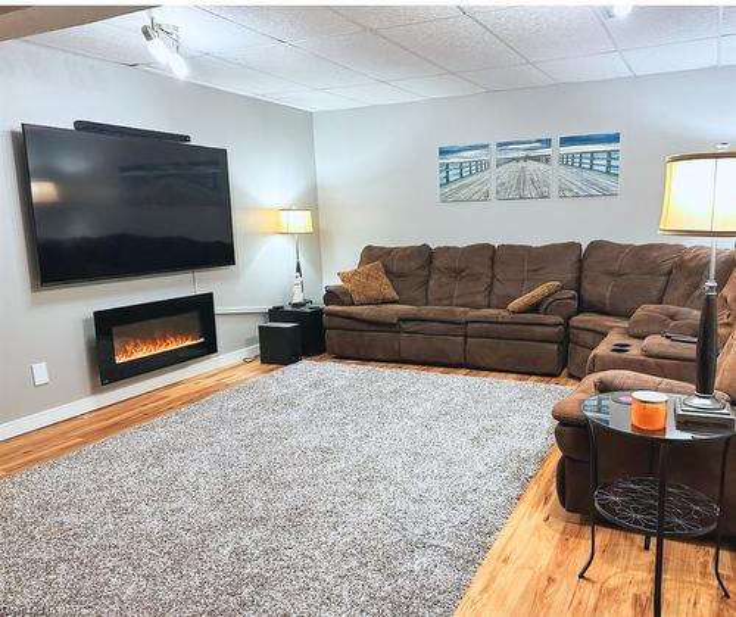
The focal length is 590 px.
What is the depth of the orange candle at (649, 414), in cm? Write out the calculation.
Edges: (649, 390), (649, 432)
Actual size: about 12.8 cm
Size in pixels = 432 - 390 = 42 px
Depth = focal length * actual size / size in pixels = 590 * 12.8 / 42 = 179.8 cm
